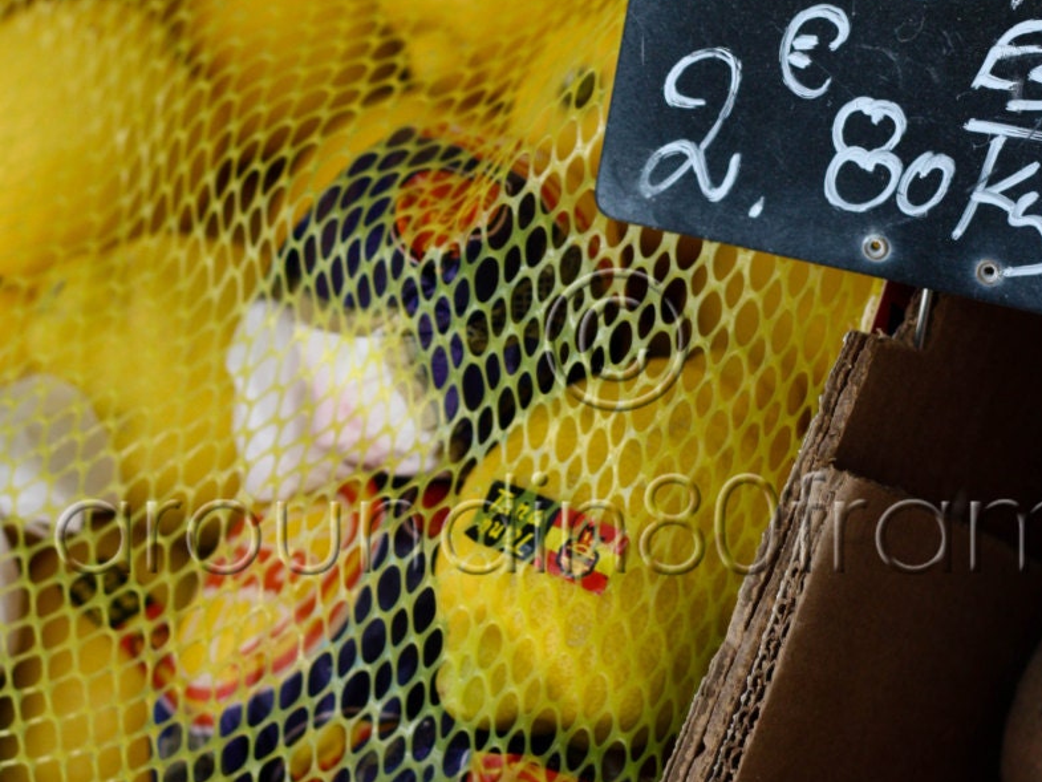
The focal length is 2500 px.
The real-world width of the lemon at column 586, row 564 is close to seven centimetres.
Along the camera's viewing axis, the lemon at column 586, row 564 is forty-four centimetres out.
